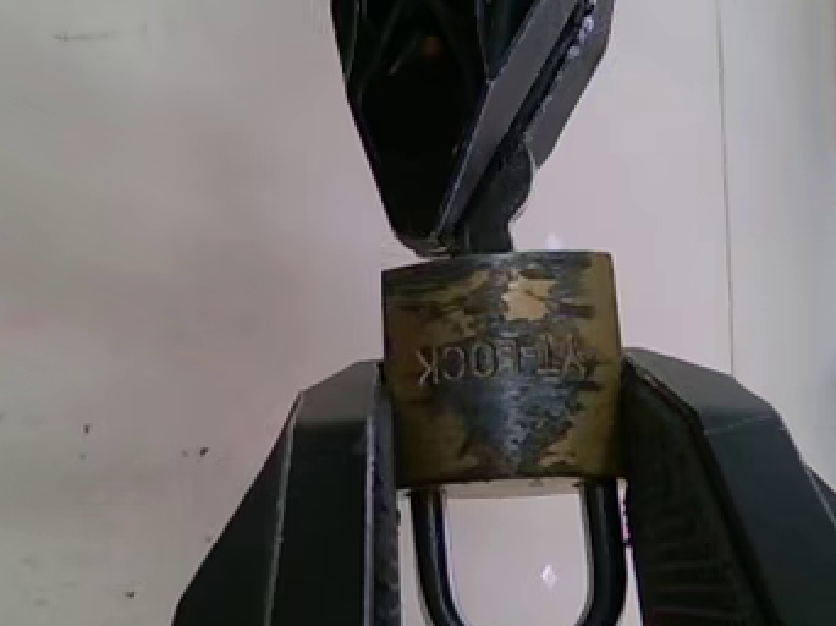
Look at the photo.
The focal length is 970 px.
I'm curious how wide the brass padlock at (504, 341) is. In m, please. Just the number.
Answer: 0.023
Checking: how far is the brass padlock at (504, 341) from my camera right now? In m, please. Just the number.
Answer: 0.094
